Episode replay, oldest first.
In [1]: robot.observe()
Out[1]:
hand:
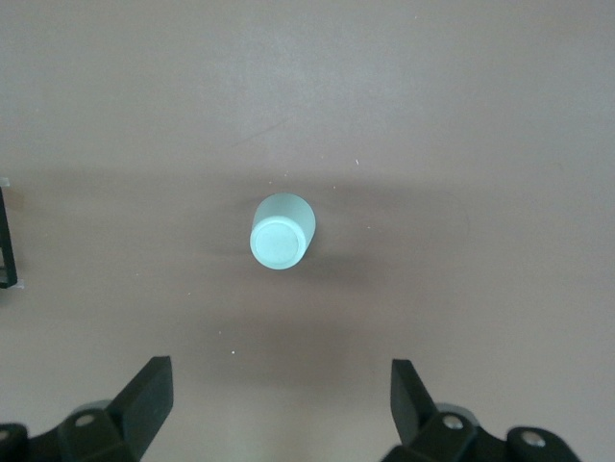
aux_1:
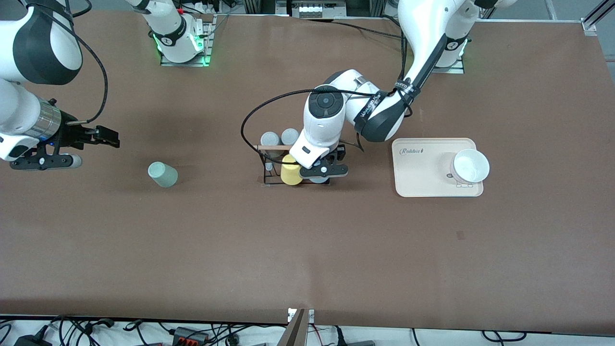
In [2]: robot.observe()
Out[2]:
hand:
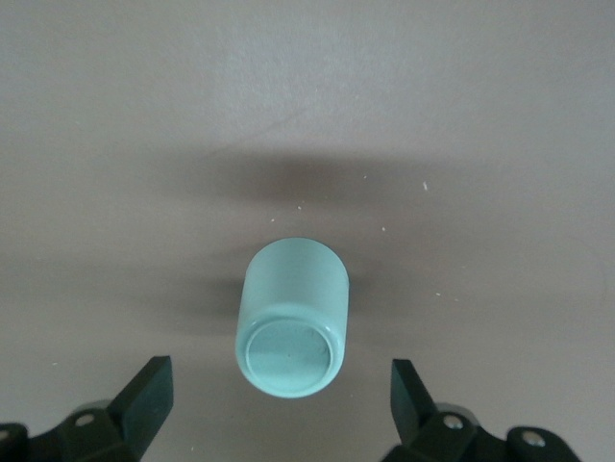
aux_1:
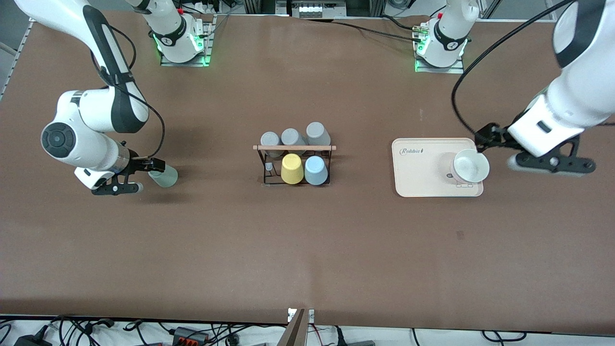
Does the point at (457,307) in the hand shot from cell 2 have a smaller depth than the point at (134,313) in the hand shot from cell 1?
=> Yes
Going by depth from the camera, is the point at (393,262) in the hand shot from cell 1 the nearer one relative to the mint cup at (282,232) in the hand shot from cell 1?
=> No
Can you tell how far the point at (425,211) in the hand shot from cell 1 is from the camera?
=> Roughly 44.6 centimeters
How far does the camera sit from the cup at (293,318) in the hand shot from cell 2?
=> Roughly 18.3 centimeters
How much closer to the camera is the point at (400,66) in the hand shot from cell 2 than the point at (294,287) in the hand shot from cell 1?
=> 25.0 centimeters
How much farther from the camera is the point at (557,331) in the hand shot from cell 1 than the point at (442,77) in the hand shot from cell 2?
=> 25.8 centimeters
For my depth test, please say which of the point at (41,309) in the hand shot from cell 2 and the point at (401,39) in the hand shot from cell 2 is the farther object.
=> The point at (41,309) in the hand shot from cell 2
